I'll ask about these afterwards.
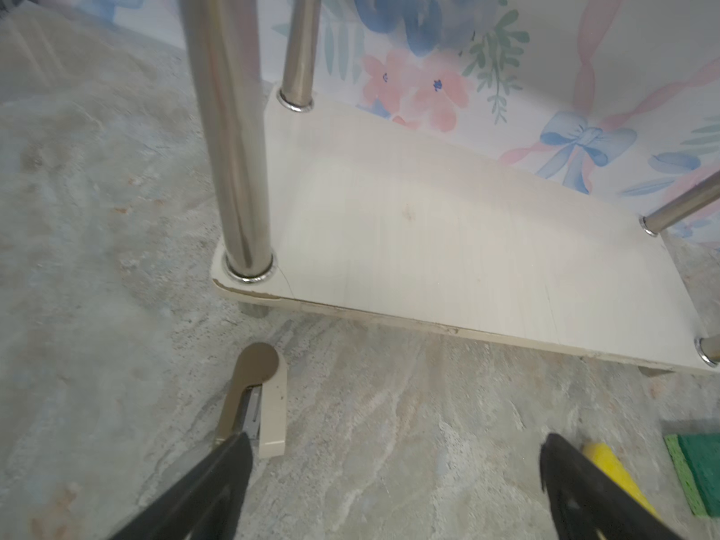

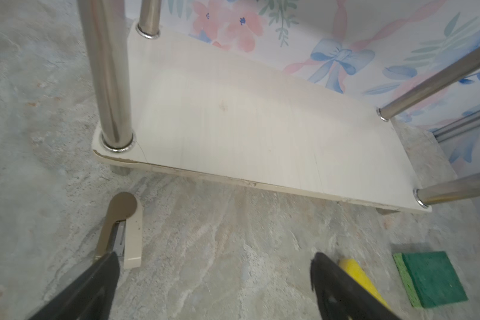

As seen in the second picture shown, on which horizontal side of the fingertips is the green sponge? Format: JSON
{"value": "right"}
